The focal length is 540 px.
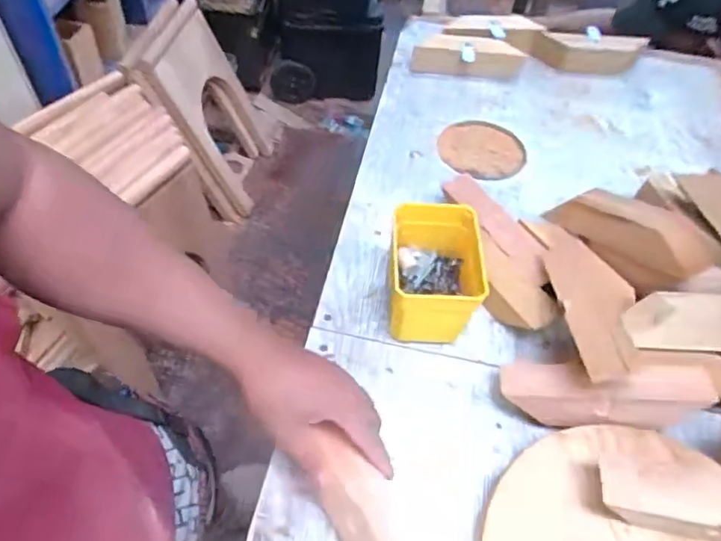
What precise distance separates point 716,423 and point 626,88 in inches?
19.89

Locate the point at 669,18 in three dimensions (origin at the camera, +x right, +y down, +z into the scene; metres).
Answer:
(0.614, -0.504, 1.140)

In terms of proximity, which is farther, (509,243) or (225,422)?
(225,422)

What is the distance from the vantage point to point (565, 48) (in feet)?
2.669

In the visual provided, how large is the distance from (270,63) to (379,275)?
1700mm

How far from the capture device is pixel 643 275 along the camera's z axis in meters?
0.553

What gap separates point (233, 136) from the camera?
74.73 inches

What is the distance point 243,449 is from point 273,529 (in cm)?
93.1

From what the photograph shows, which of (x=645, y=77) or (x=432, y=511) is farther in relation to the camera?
(x=645, y=77)

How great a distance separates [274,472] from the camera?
1.526ft

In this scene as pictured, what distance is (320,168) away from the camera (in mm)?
1996

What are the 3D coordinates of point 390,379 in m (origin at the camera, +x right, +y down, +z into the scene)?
(0.028, 0.107, 0.537)

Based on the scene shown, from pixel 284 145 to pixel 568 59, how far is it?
1.459m

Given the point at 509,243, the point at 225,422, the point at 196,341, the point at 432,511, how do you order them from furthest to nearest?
the point at 225,422, the point at 509,243, the point at 432,511, the point at 196,341

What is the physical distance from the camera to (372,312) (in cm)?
57.4

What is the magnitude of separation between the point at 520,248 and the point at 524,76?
345 millimetres

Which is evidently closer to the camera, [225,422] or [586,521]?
[586,521]

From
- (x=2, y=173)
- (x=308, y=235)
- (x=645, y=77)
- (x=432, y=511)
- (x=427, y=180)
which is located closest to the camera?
(x=2, y=173)

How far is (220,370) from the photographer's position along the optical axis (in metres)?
1.431

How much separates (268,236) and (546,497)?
54.49 inches

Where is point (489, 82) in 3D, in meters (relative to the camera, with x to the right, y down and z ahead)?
(0.185, -0.273, 0.806)

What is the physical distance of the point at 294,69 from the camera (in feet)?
6.831

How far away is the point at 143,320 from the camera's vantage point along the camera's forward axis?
15.41 inches
